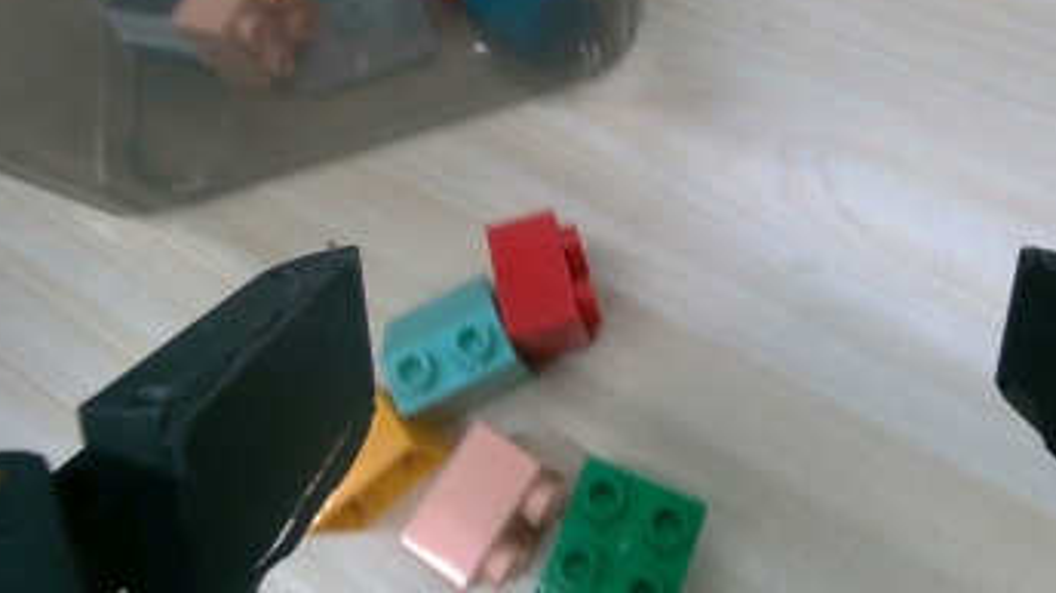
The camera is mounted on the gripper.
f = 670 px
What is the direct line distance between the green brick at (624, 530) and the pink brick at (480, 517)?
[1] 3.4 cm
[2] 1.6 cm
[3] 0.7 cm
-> [1] 3.4 cm
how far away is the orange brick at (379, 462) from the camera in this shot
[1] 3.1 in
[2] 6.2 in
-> [2] 6.2 in
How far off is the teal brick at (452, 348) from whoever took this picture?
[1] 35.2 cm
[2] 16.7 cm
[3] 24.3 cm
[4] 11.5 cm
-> [2] 16.7 cm
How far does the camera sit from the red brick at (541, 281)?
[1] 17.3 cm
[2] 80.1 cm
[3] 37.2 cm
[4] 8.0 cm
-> [1] 17.3 cm
